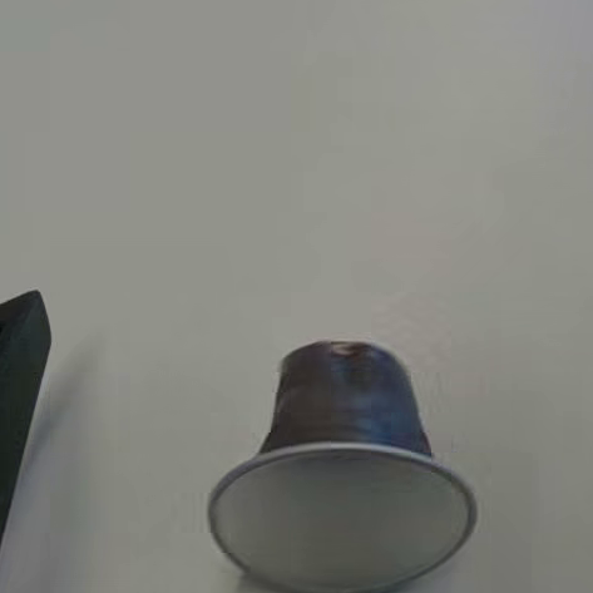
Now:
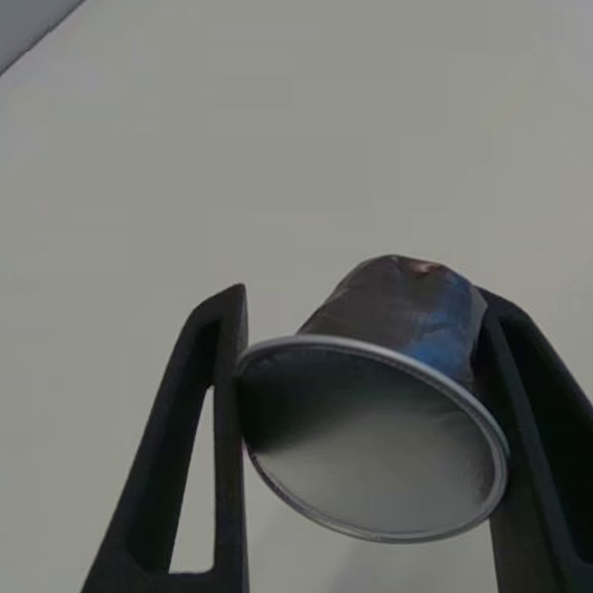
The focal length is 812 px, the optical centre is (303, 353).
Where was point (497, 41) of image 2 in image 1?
[164, 156]
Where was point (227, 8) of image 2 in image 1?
out of view
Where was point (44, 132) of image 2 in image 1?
out of view
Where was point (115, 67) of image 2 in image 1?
out of view
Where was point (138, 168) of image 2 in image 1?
out of view
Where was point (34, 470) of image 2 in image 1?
out of view
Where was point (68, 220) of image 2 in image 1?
out of view
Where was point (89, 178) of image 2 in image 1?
out of view
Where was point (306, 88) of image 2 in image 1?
out of view
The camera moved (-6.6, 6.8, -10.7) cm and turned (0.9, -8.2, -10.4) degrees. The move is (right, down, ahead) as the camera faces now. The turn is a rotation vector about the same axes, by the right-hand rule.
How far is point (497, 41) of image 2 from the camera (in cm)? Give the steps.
Same point in image 1: (164, 156)
Lens distortion: small
Corrected for the turn = (164, 156) rotated by (-0.9, 8.2, 10.4) degrees = (317, 160)
Disparity in x = 317 - 497 = -180 px
Pixels from centre = 317 - 303 = 14 px
Depth = (focal length * move right - pixels from centre * move ahead) / disparity = (812 * (-6.6) - 14 * (-10.7)) / (-180) = (-5359.2 - (-149.8)) / (-180) = -5209.4 / (-180) = 28.9 cm
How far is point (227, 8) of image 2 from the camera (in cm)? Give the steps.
Same point in image 1: out of view, so can't triangulate
Depth ~ 30.8 cm
